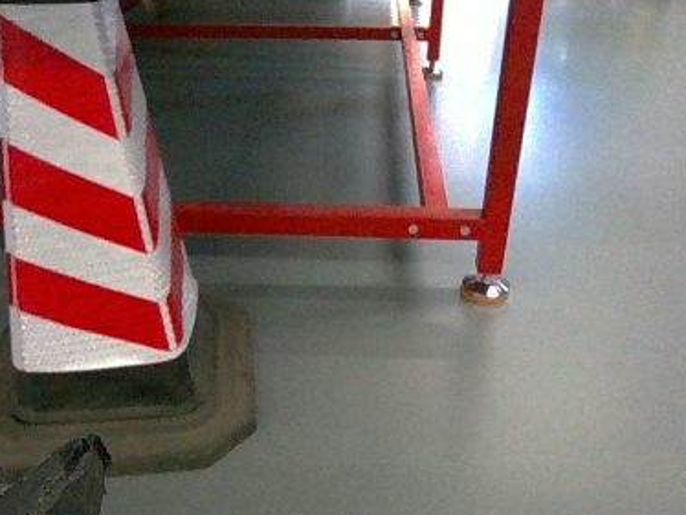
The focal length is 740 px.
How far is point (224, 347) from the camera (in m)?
1.03
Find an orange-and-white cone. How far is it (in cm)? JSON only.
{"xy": [103, 286], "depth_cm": 82.5}
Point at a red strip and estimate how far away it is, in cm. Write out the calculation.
Location: (43, 189)
Opposite edges: (8, 173), (140, 230)
Apparent size = sqrt((140 - 8)^2 + (230 - 173)^2) = 144 px
Physical size: about 14.4 cm
Distance = focal length * physical size / apparent size = 740 * 14.4 / 144 = 74.0 cm
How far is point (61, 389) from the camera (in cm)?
87.1
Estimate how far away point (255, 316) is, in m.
1.16
